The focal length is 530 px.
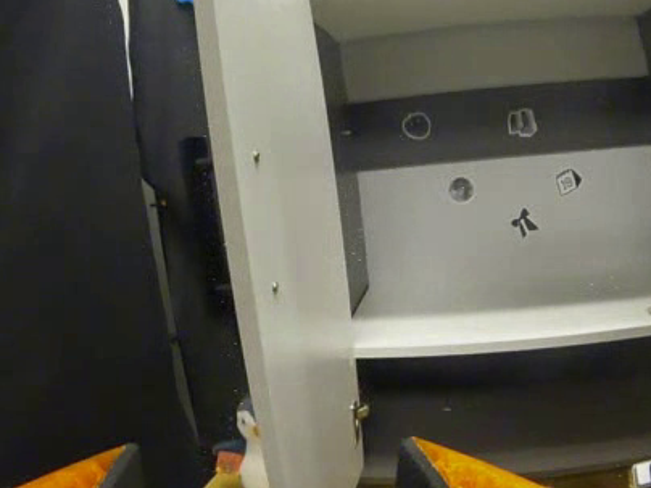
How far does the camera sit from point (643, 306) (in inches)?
22.19

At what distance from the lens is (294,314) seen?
385mm

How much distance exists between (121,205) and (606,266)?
0.99 meters

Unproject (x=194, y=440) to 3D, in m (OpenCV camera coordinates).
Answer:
(-0.354, 0.630, 1.314)

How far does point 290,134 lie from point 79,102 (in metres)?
0.78

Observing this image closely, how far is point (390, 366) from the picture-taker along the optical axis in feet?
2.79

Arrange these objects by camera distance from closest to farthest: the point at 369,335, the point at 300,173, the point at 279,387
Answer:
the point at 279,387
the point at 300,173
the point at 369,335

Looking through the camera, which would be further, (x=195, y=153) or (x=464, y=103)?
(x=195, y=153)

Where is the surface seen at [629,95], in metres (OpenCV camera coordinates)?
(0.506, -0.266, 0.708)

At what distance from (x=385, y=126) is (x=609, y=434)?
2.039ft

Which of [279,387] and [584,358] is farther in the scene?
[584,358]

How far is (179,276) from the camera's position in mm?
1210

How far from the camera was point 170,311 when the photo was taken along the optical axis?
4.055 feet

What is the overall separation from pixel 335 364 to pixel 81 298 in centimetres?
70.8

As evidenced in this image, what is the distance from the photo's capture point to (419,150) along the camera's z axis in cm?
79.8

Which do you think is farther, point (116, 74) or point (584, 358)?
point (116, 74)

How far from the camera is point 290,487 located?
344 mm

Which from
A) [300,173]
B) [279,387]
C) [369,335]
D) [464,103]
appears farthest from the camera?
[464,103]

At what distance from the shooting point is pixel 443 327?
61.3 centimetres

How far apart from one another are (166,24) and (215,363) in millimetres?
958

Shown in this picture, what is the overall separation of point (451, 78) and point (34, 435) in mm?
1068

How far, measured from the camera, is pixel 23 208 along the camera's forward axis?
846 millimetres

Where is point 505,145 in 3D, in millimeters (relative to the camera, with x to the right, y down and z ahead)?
(288, -173, 770)
